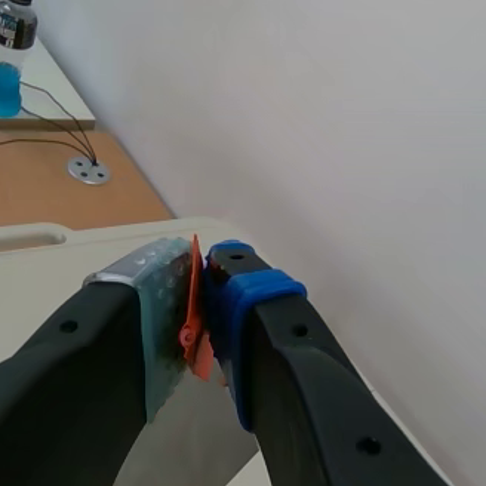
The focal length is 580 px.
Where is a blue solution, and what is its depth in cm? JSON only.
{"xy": [0, 97], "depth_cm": 99.7}
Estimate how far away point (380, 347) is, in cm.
74.3
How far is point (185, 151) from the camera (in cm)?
97.6
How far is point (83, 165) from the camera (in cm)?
101.6
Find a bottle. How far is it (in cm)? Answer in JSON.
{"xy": [14, 25], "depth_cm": 90.9}
